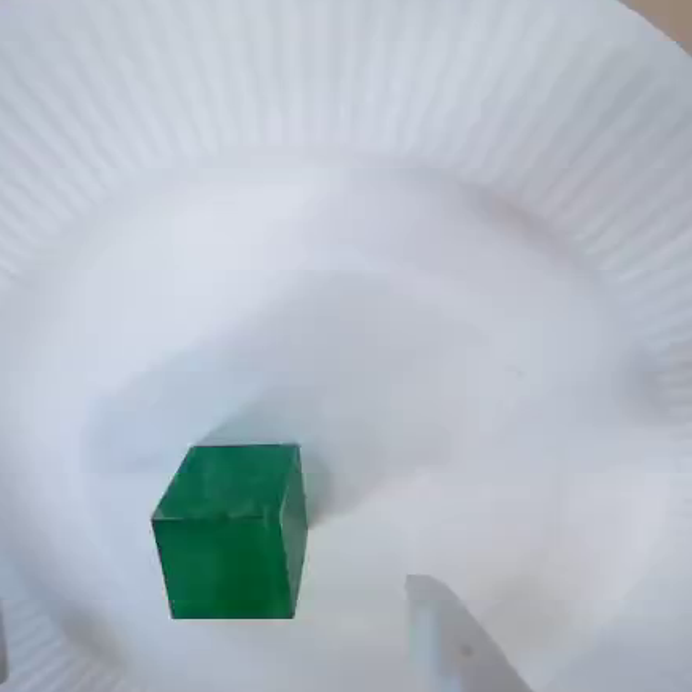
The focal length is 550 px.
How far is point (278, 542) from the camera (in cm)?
9.1
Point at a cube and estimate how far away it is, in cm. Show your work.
Position in the image: (230, 511)
Endpoints: (230, 446), (230, 618)
Size in pixels = 618 - 446 = 172 px
True size ≈ 3.1 cm
Depth = focal length · true size / size in pixels = 550 · 3.1 / 172 = 9.9 cm
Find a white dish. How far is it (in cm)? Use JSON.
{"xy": [149, 115], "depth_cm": 8.7}
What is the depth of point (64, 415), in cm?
11.2
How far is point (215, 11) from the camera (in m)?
0.078
